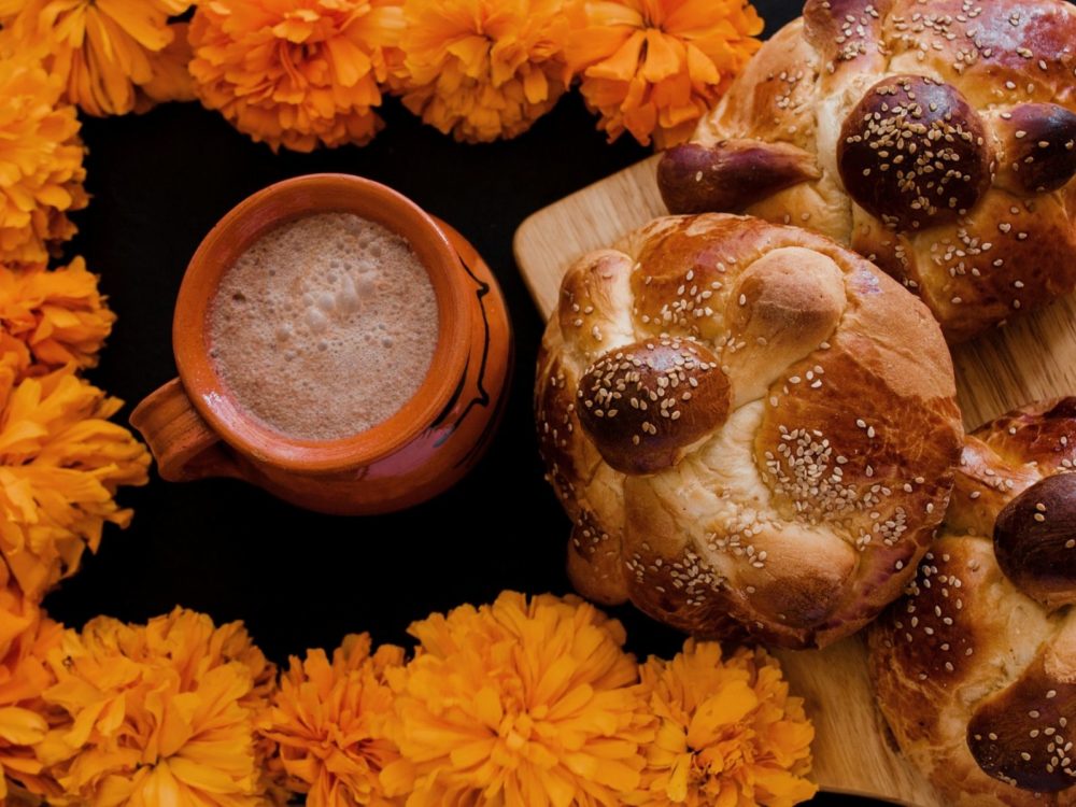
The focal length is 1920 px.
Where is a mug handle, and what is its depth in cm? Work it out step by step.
Location: (181, 437)
Endpoints: (145, 397), (236, 478)
Apparent size = √((236 - 145)² + (478 - 397)²) = 122 px
True size ≈ 3.5 cm
Distance from the camera = focal length · true size / apparent size = 1920 · 3.5 / 122 = 55.1 cm
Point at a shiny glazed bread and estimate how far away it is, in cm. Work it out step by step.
Location: (745, 427)
Endpoints: (603, 250), (887, 602)
Apparent size = √((887 - 603)² + (602 - 250)²) = 452 px
True size ≈ 12.8 cm
Distance from the camera = focal length · true size / apparent size = 1920 · 12.8 / 452 = 54.4 cm
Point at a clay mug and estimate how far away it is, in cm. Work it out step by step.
Location: (373, 452)
Endpoints: (131, 420), (509, 329)
Apparent size = √((509 - 131)² + (420 - 329)²) = 389 px
True size ≈ 11.4 cm
Distance from the camera = focal length · true size / apparent size = 1920 · 11.4 / 389 = 56.3 cm
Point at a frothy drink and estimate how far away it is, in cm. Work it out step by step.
Location: (325, 327)
Endpoints: (235, 394), (415, 256)
Apparent size = √((415 - 235)² + (394 - 256)²) = 227 px
True size ≈ 6.7 cm
Distance from the camera = focal length · true size / apparent size = 1920 · 6.7 / 227 = 56.7 cm
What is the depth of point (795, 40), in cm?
58.1
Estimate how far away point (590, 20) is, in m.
0.610
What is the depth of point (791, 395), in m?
0.538
